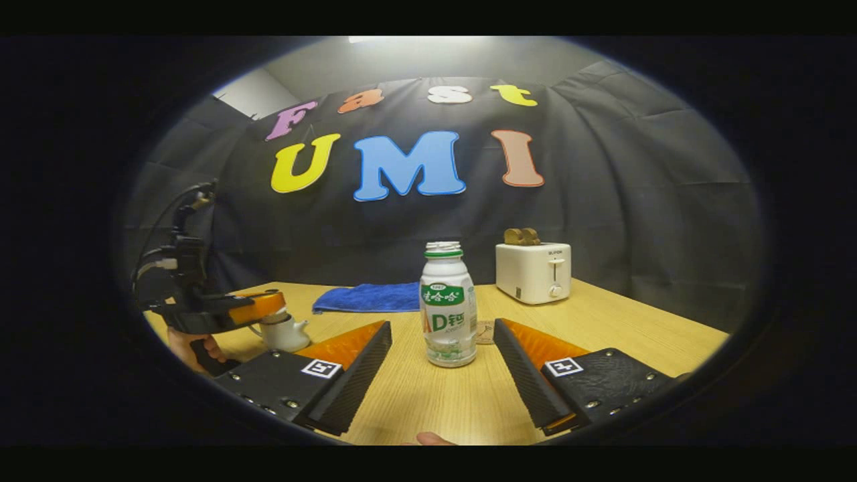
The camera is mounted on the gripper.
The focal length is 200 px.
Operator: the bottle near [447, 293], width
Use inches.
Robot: Approximately 2.3 inches
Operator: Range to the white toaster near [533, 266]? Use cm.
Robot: Approximately 39.0 centimeters
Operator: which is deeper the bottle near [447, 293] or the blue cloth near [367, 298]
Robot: The blue cloth
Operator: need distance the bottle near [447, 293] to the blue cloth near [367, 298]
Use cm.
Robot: Approximately 32.5 centimeters
